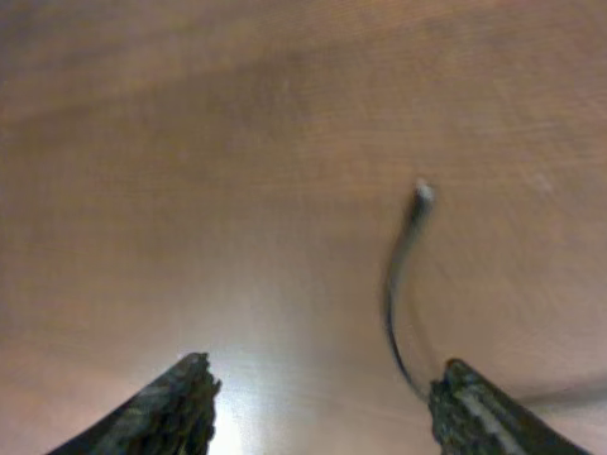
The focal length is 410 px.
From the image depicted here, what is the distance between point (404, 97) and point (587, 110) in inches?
4.07

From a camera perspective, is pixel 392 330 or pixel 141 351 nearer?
pixel 392 330

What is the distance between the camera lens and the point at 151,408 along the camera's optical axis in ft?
0.233

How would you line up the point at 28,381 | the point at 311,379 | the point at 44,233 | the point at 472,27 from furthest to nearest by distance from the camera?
the point at 28,381 > the point at 44,233 > the point at 311,379 > the point at 472,27

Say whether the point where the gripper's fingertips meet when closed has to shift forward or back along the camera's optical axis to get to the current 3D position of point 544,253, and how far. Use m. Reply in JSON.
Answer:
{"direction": "forward", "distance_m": 0.132}

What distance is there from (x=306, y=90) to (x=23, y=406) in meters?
0.531

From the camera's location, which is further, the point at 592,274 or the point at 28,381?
the point at 28,381

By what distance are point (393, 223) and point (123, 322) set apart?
0.298 meters

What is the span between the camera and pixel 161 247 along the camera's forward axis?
1.260 ft

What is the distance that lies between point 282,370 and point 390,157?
185 mm

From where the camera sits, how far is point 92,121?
420 mm

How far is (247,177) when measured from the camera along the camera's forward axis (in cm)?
32.9

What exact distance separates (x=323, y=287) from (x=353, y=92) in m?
0.139

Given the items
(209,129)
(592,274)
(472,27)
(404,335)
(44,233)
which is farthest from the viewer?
(44,233)

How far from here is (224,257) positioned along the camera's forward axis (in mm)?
347

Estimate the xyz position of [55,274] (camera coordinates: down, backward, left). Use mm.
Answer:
(53, -474, 277)

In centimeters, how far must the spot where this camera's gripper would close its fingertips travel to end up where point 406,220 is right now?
18.7

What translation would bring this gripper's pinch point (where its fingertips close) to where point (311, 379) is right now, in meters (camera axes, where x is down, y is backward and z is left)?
(0.081, -0.218, -0.001)

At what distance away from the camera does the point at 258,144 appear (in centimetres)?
32.1

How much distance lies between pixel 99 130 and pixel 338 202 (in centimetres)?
27.0

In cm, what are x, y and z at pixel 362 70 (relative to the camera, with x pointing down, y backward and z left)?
(-10.6, -27.4, -4.0)

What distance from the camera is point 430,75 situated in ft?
0.825

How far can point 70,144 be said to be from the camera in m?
0.441

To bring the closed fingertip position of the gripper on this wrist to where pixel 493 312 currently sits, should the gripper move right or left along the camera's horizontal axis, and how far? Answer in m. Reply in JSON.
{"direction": "right", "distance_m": 0.111}

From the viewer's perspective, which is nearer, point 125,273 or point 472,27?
point 472,27

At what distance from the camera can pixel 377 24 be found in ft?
0.873

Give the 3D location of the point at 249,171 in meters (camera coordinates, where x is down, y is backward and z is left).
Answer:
(-0.044, -0.327, 0.042)
